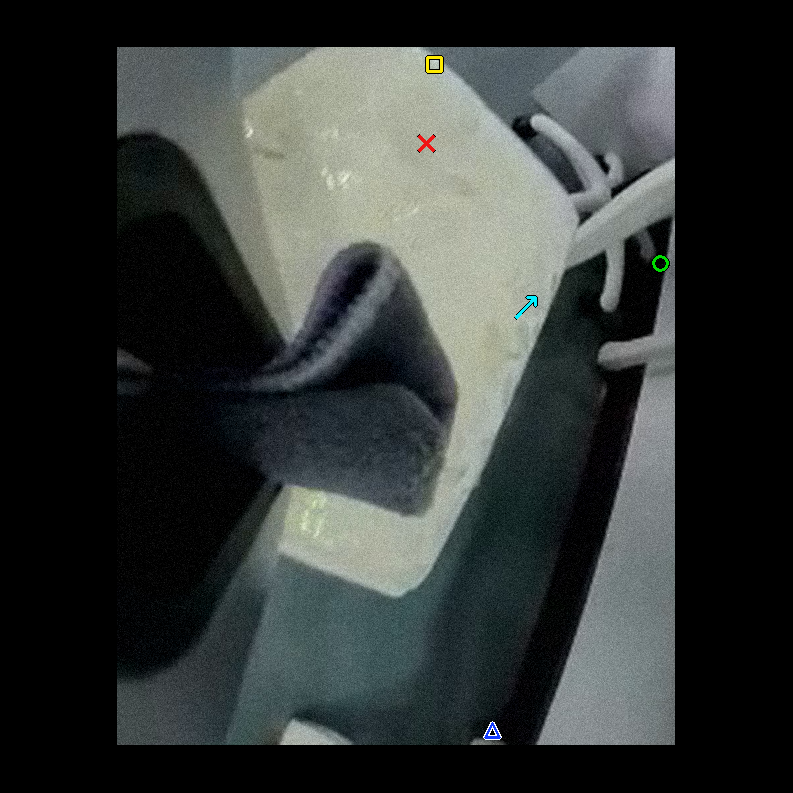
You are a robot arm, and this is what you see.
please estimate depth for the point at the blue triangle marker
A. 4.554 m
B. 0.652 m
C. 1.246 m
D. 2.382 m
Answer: B.
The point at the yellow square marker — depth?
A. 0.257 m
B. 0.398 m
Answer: A.
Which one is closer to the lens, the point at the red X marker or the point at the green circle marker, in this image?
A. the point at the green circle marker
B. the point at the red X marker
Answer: B.
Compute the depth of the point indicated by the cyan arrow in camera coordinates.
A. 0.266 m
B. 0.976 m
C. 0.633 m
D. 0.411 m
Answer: A.
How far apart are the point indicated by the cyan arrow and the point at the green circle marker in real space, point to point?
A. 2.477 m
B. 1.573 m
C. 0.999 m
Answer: C.
